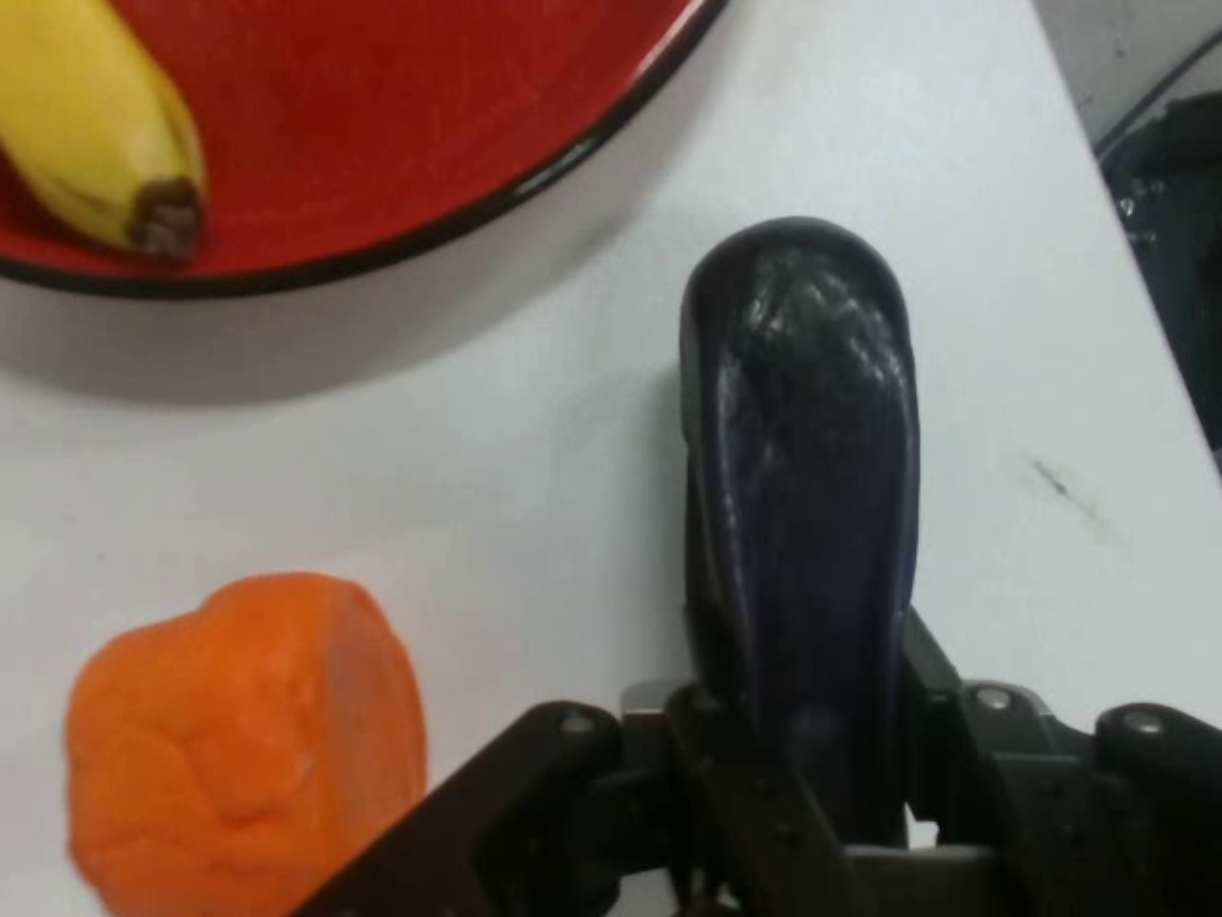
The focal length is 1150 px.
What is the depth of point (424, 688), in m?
0.24
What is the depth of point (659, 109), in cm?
25.6
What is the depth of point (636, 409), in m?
0.25
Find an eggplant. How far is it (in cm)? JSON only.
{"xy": [799, 373], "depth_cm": 16.1}
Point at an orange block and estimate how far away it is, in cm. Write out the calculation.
Pixel: (249, 730)
Opposite edges: (67, 752), (424, 740)
Size in pixels = √((424 - 67)² + (752 - 740)²) = 357 px
Actual size ≈ 6.6 cm
Depth = focal length × actual size / size in pixels = 1150 × 6.6 / 357 = 21.3 cm
